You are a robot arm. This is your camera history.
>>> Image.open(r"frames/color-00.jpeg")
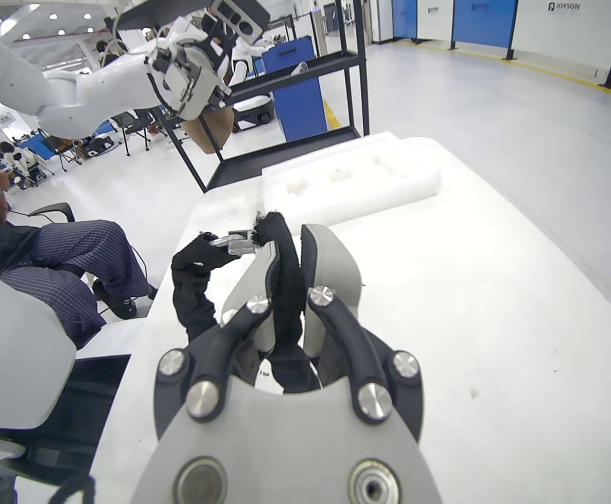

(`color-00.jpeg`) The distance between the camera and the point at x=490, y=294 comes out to 25 cm.
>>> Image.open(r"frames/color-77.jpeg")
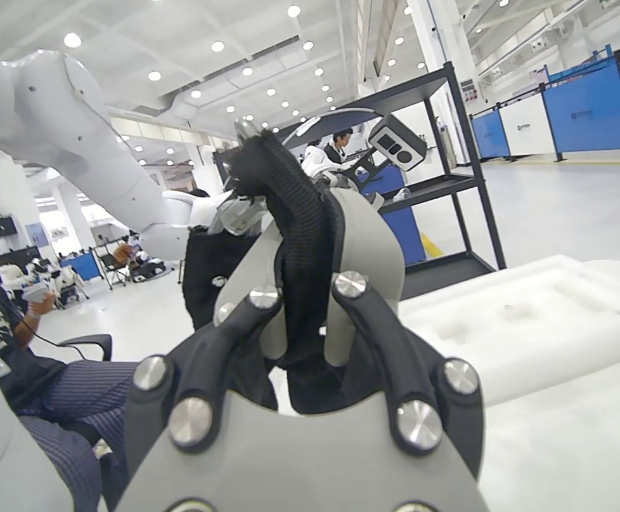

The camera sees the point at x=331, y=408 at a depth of 13 cm.
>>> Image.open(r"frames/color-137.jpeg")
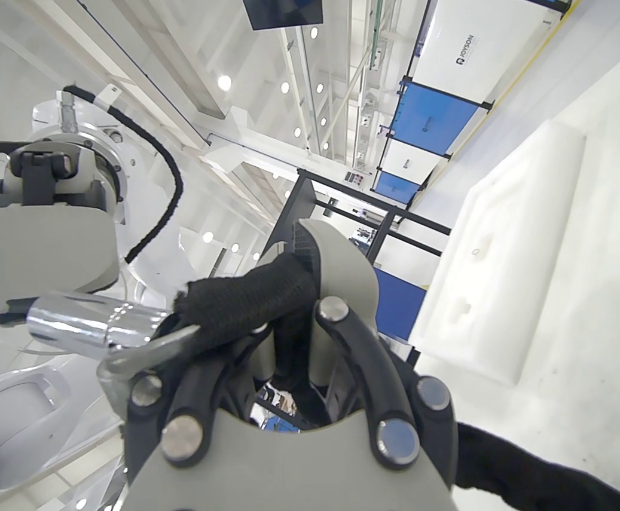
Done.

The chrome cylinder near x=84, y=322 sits 9 cm from the camera.
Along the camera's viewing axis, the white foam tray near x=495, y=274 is 31 cm out.
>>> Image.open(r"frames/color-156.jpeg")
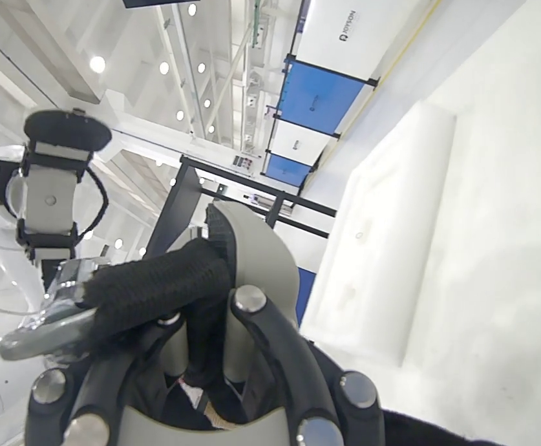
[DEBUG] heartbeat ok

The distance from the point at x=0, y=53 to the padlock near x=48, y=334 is 405 cm.
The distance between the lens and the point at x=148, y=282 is 9 cm.
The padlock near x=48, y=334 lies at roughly 7 cm from the camera.
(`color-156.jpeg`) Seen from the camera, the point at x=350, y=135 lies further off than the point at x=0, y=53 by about 182 cm.
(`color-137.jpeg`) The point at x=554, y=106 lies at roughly 180 cm from the camera.
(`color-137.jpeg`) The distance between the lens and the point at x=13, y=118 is 245 cm.
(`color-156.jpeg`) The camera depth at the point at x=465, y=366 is 24 cm.
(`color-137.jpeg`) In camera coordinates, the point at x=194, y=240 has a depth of 561 cm.
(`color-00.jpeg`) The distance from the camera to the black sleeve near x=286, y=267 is 11 cm.
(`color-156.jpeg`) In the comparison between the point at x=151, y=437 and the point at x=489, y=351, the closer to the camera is the point at x=151, y=437.
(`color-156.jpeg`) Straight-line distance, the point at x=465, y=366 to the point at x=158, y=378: 23 cm.
